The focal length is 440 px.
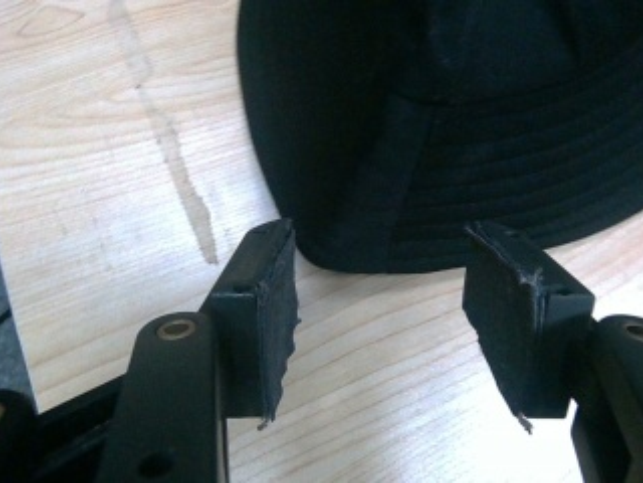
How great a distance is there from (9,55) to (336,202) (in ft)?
0.602

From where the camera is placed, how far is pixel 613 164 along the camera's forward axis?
17.4 cm

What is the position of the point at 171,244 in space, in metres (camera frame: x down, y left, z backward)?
(0.001, 0.063, -0.186)

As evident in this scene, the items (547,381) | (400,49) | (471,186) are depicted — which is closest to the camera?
(547,381)

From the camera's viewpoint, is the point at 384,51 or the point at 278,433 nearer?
the point at 384,51

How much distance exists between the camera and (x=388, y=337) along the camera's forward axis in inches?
6.80

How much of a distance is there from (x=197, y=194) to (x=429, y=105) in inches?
4.26

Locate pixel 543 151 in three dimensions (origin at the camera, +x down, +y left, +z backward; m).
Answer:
(-0.034, -0.085, -0.162)

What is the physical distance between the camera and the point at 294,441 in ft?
0.538

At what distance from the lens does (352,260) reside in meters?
0.161

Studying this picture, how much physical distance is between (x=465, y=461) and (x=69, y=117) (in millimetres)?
223

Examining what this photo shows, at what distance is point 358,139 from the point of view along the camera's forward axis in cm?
14.0

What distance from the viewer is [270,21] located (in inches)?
8.04

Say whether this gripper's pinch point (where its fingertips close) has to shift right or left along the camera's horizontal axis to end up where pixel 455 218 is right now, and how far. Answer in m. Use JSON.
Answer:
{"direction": "right", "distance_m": 0.036}

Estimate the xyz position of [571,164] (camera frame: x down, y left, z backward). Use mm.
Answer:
(-31, -100, -169)

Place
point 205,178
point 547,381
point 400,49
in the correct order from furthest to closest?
point 205,178, point 400,49, point 547,381

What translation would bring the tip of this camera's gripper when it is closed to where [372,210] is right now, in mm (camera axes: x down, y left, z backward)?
(-18, -3, -38)

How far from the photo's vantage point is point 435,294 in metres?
0.176

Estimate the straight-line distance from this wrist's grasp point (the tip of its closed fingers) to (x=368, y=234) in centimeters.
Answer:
4.5

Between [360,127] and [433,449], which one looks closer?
[360,127]

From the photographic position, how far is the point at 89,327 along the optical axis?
0.585ft

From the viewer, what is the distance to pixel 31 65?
21.2 cm

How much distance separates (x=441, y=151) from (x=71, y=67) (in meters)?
0.180

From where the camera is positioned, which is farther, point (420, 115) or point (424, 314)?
point (424, 314)

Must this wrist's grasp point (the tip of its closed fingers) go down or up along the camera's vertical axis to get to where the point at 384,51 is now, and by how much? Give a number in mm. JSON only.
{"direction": "up", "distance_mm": 63}

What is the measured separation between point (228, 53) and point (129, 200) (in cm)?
8.4

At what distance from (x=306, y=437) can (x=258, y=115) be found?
13.3cm
